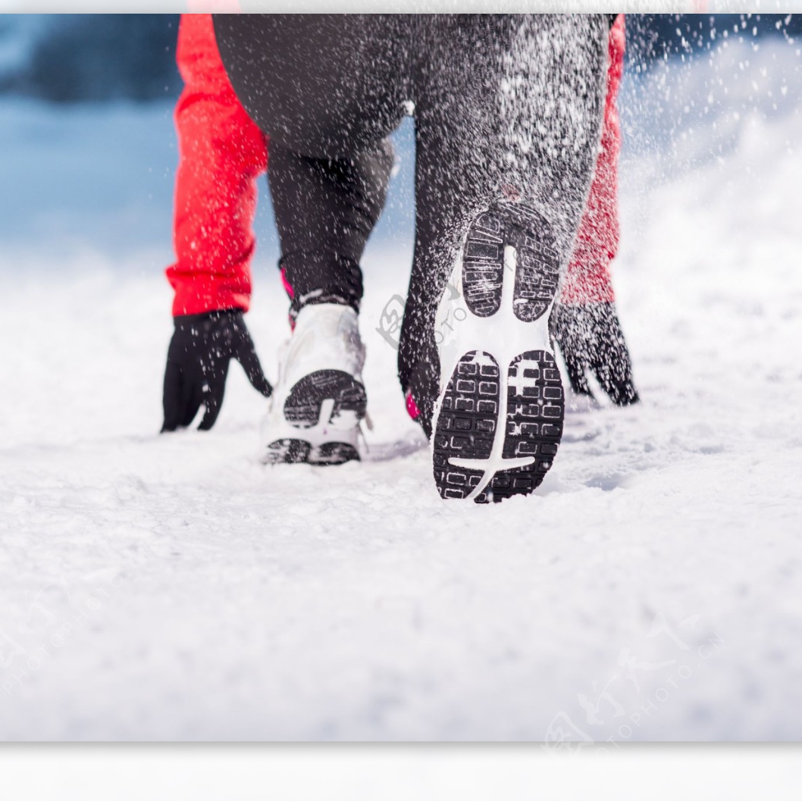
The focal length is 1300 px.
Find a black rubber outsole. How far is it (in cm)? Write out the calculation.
Location: (484, 371)
Endpoints: (490, 500), (518, 207)
Apparent size = √((518 - 490)² + (500 - 207)²) = 294 px
Physical size ≈ 27.7 cm
Distance = focal length × physical size / apparent size = 1300 × 27.7 / 294 = 122.5 cm
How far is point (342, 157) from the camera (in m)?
1.398
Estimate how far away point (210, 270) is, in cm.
144.0
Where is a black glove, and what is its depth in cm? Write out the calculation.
Location: (205, 365)
Endpoints: (171, 430), (236, 310)
Apparent size = √((236 - 171)² + (430 - 310)²) = 136 px
Physical size ≈ 15.0 cm
Distance = focal length × physical size / apparent size = 1300 × 15.0 / 136 = 143.4 cm
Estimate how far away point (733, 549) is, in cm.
119.1
